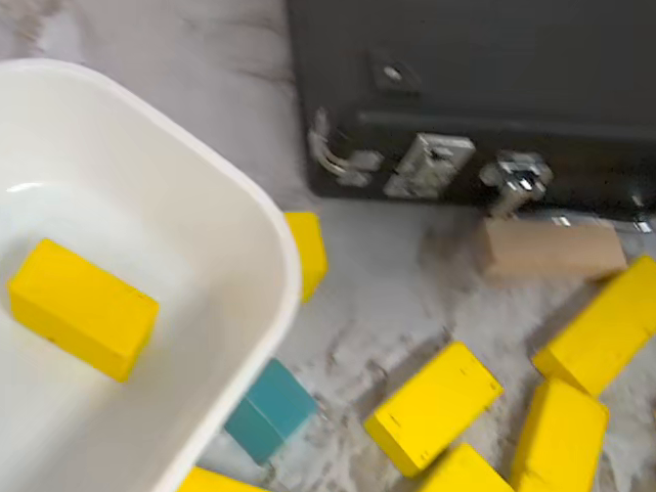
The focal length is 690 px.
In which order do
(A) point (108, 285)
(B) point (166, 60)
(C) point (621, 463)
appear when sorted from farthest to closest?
1. (B) point (166, 60)
2. (C) point (621, 463)
3. (A) point (108, 285)

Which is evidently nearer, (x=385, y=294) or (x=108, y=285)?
(x=108, y=285)

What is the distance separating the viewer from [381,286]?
356mm

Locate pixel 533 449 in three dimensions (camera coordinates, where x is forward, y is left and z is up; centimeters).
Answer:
(32.1, -8.8, -8.7)

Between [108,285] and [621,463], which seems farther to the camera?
[621,463]

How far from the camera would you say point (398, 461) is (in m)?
0.309

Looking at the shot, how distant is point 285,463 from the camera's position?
0.296 m

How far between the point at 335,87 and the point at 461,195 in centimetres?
9.3

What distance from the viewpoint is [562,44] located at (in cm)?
38.8

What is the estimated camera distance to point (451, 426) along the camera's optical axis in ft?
1.037

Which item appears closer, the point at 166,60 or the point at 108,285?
the point at 108,285

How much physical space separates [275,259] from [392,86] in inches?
4.02

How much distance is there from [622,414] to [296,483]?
0.172 meters

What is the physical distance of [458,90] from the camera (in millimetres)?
348

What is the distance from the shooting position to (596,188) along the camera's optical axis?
38.8 centimetres

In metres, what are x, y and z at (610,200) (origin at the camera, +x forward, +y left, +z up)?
(0.398, -0.141, 0.018)

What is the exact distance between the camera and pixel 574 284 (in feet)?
1.303

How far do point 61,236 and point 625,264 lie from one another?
0.288 metres

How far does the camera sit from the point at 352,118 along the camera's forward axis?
322 mm

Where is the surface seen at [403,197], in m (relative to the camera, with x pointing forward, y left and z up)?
(0.373, -0.035, 0.021)

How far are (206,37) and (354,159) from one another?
12.9cm

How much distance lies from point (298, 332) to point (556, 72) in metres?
0.175

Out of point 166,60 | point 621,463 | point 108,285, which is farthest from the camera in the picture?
point 166,60
